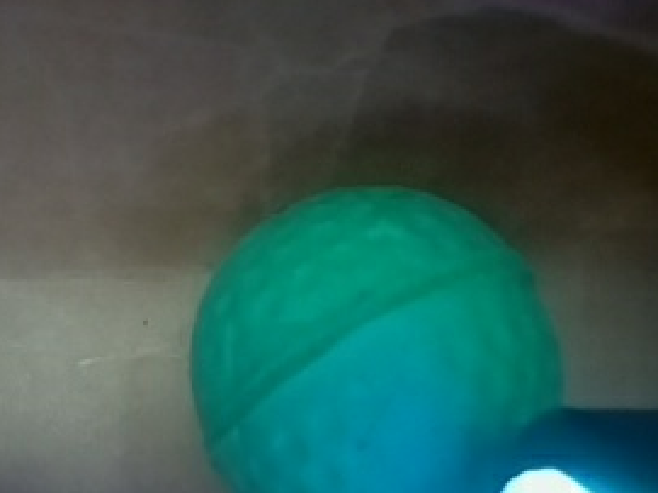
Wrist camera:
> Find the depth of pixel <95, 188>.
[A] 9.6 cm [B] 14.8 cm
A
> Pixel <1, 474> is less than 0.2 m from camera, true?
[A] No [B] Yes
B
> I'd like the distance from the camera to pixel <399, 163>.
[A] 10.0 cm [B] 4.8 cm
A
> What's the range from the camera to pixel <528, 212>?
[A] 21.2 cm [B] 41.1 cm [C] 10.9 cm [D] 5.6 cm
C
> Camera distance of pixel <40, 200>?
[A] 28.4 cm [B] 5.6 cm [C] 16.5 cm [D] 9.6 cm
D
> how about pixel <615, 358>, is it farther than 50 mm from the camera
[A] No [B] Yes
B
